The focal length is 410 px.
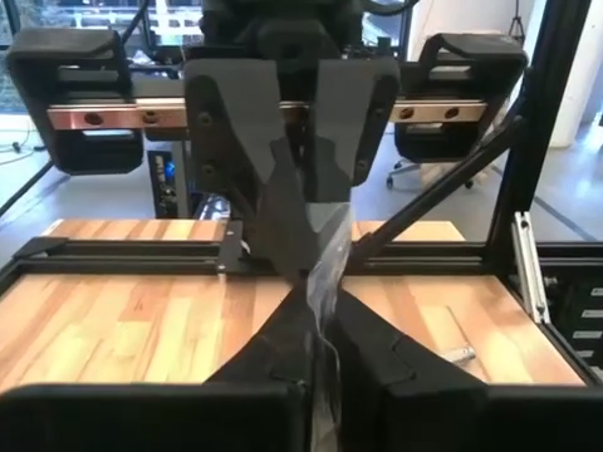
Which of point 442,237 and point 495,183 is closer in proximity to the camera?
point 442,237

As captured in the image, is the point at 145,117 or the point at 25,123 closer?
the point at 145,117

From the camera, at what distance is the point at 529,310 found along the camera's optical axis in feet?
1.801

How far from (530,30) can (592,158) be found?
4.434 ft

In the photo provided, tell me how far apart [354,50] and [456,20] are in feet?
13.957

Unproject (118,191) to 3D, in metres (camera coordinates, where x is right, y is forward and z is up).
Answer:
(-1.424, 3.098, 0.268)

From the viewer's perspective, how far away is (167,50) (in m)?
4.033

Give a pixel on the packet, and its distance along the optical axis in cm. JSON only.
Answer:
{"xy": [322, 283], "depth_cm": 10.2}

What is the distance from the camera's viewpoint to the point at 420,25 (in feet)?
12.320

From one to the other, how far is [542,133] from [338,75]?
19.81 inches

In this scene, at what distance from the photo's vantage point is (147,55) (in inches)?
158.76

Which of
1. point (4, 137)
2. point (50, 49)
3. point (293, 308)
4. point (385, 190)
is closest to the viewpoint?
point (293, 308)

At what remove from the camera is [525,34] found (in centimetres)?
393.4

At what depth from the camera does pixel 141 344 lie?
478 millimetres

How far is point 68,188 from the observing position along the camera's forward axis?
3141 millimetres

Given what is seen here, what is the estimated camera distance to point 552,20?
0.480 m

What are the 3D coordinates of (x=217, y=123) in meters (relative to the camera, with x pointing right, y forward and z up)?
(-0.028, 0.136, 0.034)

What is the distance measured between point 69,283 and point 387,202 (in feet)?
8.243
